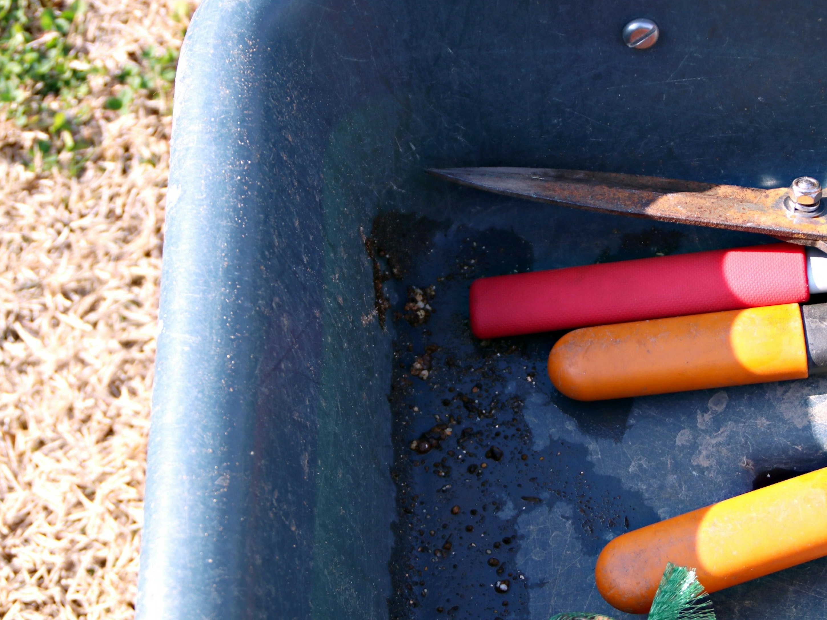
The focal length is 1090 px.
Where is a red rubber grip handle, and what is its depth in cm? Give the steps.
Pixel: (638, 290)
Opposite edges: (473, 310), (802, 270)
Apparent span = √((802 − 473)² + (310 − 270)²) = 331 px
Actual span ≈ 14.1 cm
Distance = focal length × actual span ÷ apparent span = 1090 × 14.1 ÷ 331 = 46.4 cm
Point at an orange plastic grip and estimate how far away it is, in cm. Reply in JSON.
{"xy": [739, 538], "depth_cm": 40.7}
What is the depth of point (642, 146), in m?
0.493
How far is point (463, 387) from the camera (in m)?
0.485
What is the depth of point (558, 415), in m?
0.478
